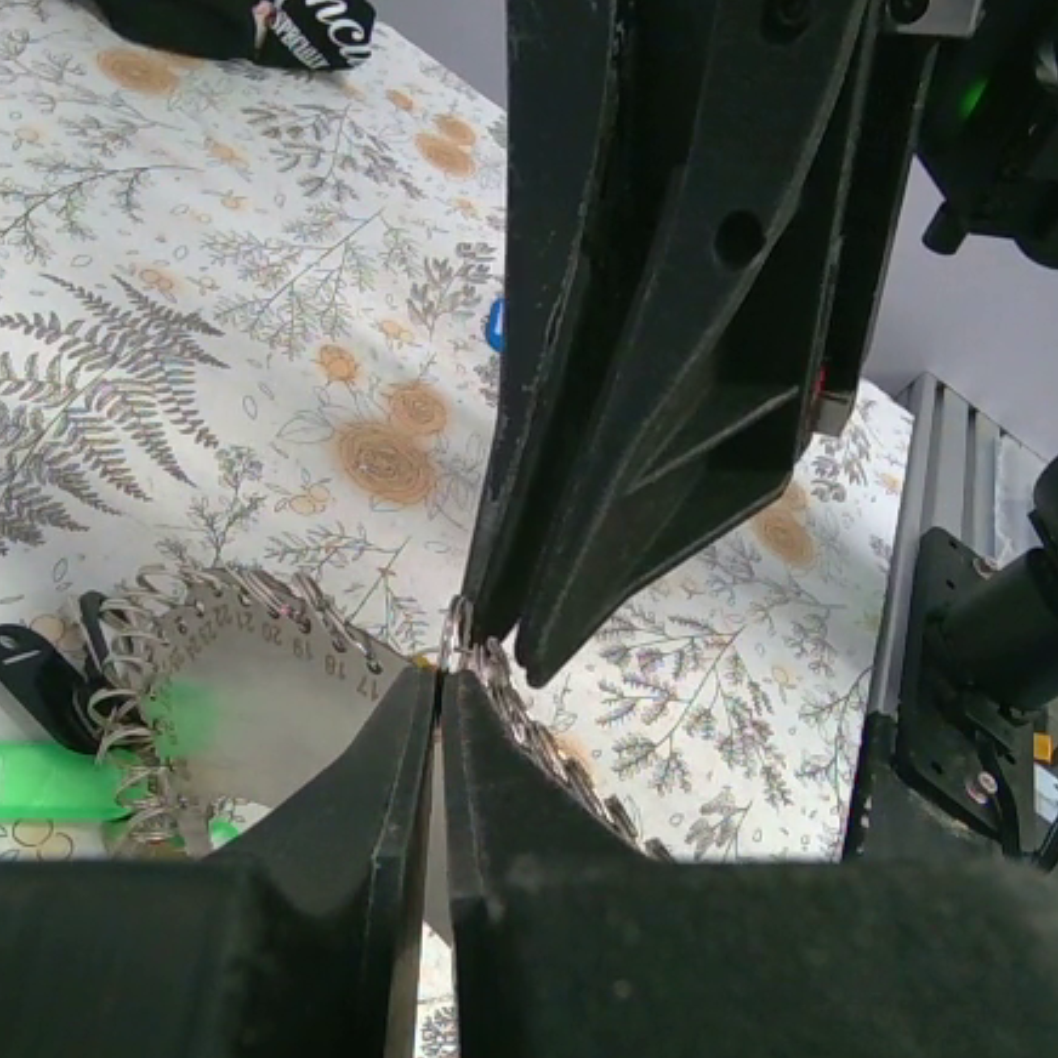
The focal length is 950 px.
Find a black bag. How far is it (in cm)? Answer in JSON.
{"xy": [275, 20], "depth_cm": 51.3}
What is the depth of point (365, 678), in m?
0.180
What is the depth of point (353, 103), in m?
0.556
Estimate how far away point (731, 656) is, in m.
0.402
